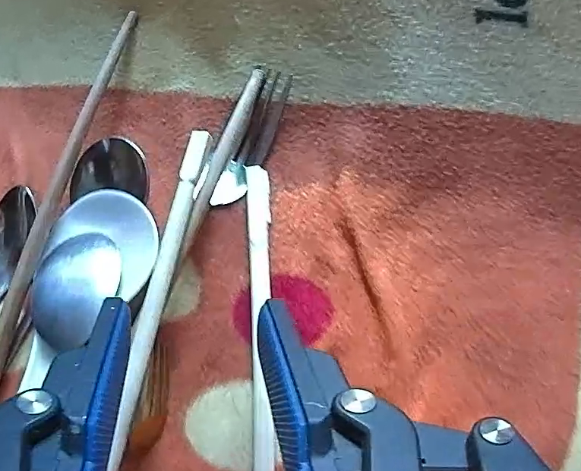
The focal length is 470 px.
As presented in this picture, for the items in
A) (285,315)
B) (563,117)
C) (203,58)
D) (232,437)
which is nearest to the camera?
(285,315)

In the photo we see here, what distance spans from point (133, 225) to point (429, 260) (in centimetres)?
10.9

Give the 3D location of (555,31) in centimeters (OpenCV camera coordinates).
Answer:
(12.1, -8.2, 16.7)

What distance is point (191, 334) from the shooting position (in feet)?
0.527

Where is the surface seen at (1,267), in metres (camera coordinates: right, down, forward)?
(-0.121, 0.016, 0.172)

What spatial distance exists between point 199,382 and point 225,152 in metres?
0.085

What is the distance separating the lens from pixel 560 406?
13.8 centimetres

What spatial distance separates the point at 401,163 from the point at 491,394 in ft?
0.301

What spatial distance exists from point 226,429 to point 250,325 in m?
0.037

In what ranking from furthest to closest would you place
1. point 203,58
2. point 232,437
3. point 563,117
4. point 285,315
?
point 203,58 → point 563,117 → point 232,437 → point 285,315

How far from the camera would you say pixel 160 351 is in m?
0.156

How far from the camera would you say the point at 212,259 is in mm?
173

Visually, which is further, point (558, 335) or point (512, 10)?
point (512, 10)

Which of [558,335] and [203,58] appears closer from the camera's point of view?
[558,335]

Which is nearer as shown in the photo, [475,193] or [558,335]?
[558,335]

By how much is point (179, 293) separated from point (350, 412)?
3.91 inches

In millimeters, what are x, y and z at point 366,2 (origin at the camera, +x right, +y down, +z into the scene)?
(37, -98, 182)

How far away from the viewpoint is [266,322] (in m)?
0.115

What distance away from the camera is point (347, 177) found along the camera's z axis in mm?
179

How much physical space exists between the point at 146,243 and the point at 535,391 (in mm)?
149

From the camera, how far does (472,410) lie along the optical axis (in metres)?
0.141

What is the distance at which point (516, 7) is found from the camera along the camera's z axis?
169 mm

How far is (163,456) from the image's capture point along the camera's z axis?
142 mm
